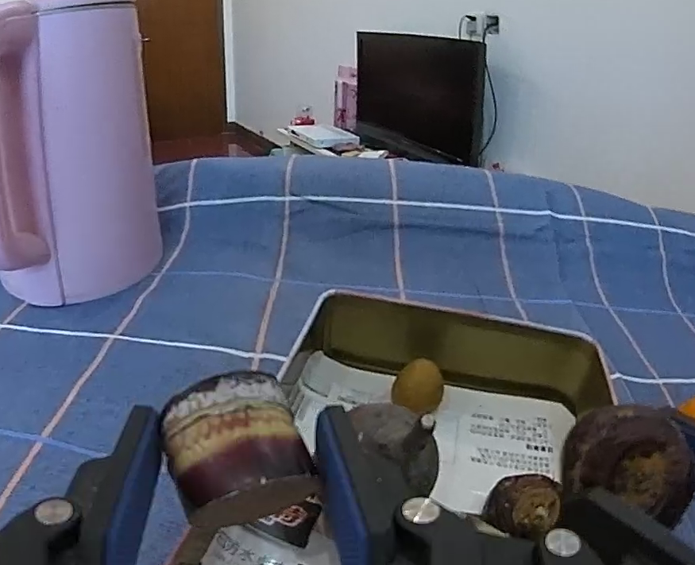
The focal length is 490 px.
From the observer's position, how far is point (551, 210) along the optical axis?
0.403 m

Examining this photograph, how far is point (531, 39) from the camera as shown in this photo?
141.7cm

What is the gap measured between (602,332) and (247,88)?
400.7cm

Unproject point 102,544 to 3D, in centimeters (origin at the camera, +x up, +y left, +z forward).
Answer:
(-4.3, 3.8, 6.3)

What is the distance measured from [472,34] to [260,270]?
1.628 meters

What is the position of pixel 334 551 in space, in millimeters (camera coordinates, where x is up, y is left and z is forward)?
(-101, 0, 166)

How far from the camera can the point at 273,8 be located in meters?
3.057

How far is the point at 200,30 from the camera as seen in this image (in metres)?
3.750

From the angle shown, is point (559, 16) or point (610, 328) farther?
point (559, 16)

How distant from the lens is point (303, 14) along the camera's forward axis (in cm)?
273.0

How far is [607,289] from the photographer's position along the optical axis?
0.376 m

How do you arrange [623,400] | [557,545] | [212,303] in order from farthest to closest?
[212,303] > [623,400] > [557,545]

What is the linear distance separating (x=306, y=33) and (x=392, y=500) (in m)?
3.117

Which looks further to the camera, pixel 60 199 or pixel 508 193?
pixel 508 193

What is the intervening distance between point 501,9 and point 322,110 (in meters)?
1.494

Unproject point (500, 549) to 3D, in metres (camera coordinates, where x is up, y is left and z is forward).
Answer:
(-0.047, -0.030, 0.076)

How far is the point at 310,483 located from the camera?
0.334ft

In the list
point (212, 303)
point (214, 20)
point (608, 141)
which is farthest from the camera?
point (214, 20)

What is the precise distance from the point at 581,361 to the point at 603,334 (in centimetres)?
11.1

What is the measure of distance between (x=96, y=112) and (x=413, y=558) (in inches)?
11.75

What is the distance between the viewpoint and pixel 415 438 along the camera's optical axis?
0.167 meters

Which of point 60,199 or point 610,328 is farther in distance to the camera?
point 610,328

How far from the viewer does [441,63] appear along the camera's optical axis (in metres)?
1.613
